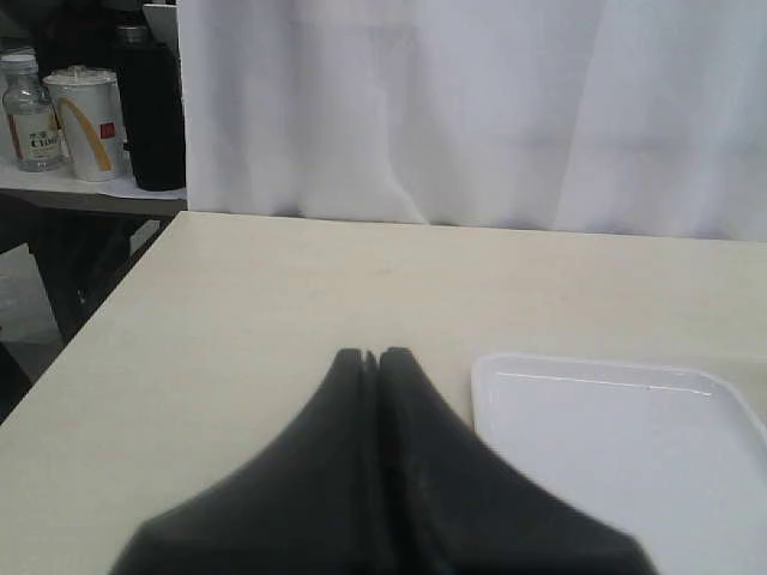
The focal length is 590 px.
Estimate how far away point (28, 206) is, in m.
0.74
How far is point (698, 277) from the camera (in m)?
0.61
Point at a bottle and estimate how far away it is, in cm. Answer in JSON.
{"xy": [145, 62], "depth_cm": 72.1}
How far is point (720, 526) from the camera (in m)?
0.34
